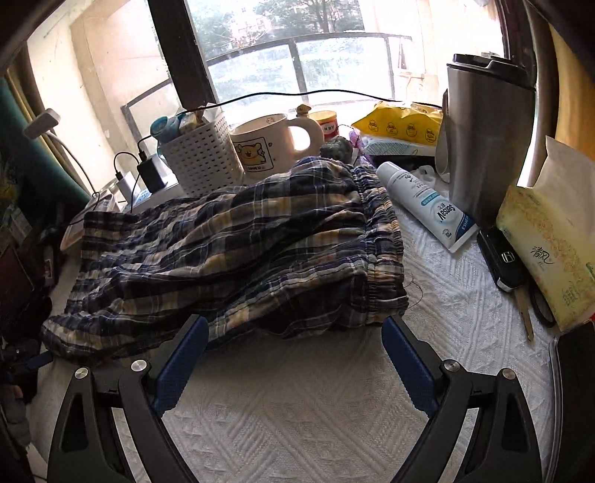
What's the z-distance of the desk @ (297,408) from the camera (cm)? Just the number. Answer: 12.4
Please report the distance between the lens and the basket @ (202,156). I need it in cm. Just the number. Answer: 28.8
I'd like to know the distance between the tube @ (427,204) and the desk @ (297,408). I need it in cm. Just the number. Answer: 20.2
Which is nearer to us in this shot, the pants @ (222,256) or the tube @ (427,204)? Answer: pants
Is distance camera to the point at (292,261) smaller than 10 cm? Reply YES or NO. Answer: NO.
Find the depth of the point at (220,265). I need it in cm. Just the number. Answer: 15.3
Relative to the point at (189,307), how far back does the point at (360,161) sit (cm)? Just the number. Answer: 12.8
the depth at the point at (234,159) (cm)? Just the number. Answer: 33.1
